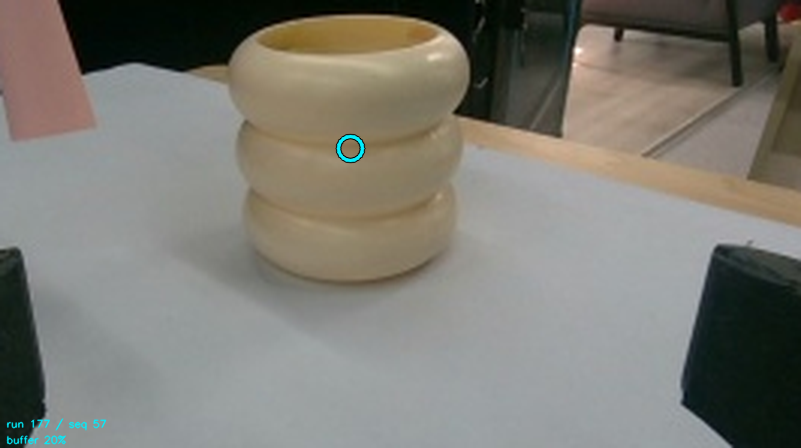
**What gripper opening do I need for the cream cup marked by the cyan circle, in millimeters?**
97

